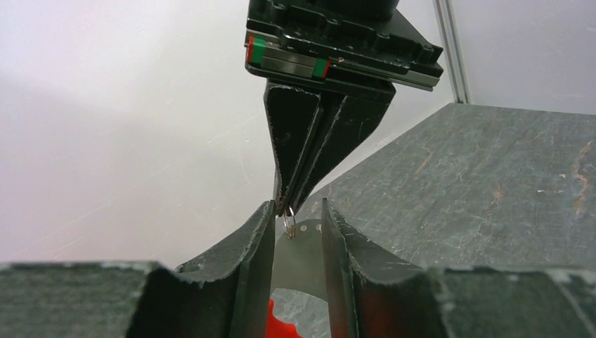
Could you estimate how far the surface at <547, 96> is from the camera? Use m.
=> 0.662 metres
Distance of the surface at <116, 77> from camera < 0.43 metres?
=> no
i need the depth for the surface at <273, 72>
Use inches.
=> 4.3 inches
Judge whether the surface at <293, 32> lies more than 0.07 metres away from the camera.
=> yes
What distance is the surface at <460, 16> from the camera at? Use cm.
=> 74.0 centimetres
